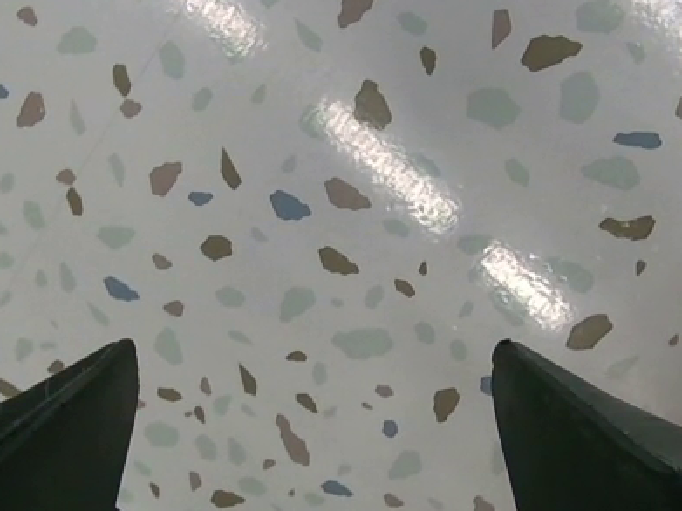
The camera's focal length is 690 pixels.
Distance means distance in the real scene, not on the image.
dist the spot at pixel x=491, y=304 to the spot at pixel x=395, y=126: 0.08 metres
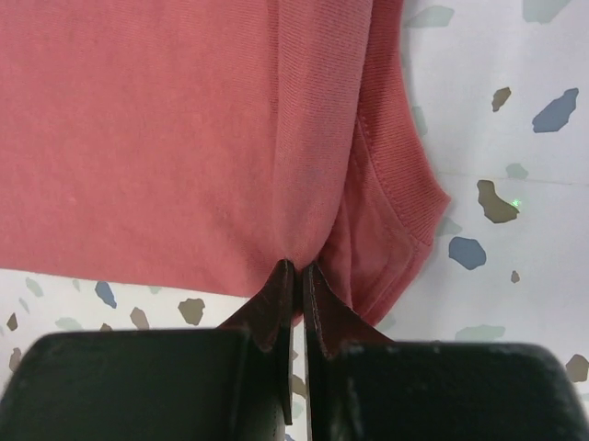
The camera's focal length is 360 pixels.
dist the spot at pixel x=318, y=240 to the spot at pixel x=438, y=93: 0.07 metres
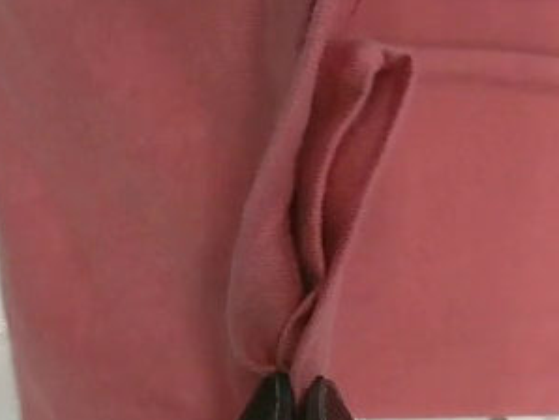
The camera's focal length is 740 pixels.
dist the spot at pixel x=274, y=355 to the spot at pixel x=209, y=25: 0.08 metres
